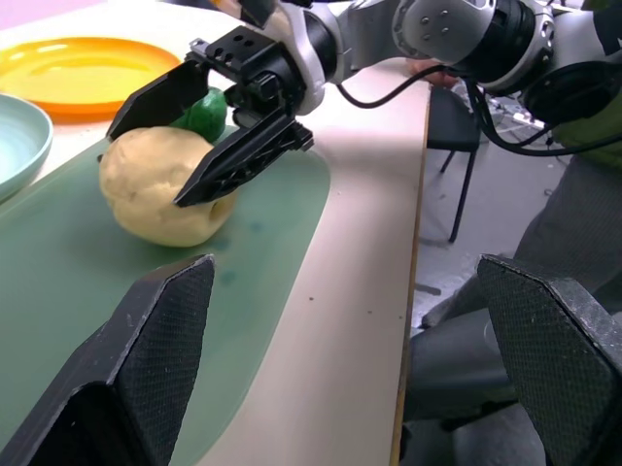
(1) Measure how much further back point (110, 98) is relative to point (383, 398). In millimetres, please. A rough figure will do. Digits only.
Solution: 205
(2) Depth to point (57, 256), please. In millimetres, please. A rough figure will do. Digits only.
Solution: 234
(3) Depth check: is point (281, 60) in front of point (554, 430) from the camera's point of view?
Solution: no
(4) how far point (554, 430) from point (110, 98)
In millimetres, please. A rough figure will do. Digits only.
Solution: 455
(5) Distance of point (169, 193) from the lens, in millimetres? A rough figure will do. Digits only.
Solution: 213
